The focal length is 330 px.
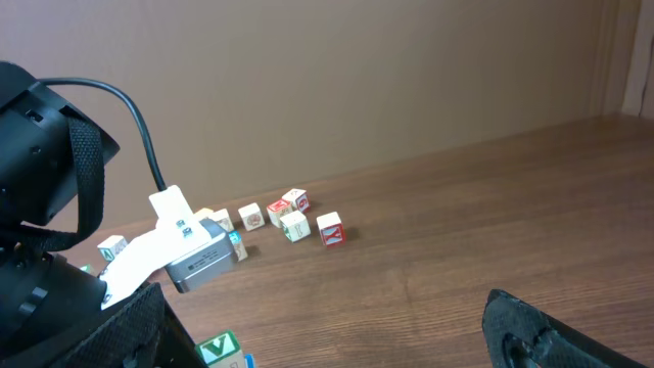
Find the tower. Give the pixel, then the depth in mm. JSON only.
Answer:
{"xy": [227, 353], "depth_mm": 243}

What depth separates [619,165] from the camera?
17.55 inches

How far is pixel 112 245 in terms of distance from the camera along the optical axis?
53.3cm

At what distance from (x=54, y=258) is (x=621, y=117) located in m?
0.80

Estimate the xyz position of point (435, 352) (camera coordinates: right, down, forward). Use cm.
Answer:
(9.2, 13.9, 27.1)

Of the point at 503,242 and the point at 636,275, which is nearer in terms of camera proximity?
the point at 636,275

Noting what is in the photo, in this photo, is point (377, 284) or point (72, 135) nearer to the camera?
point (72, 135)

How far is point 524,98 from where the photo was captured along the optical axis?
0.59 meters

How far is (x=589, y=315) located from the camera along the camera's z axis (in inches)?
10.52

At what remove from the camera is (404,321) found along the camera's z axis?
11.99 inches

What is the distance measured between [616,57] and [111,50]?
85.5 cm

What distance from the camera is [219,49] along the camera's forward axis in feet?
1.78

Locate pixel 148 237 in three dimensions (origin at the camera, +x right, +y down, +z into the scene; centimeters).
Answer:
(-11.3, 3.5, 21.3)

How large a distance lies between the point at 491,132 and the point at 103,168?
624 mm

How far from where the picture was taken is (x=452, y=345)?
27.3 cm

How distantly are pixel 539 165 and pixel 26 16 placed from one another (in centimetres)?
82.2

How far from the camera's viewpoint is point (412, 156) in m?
0.63

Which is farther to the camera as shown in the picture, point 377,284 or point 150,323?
point 377,284
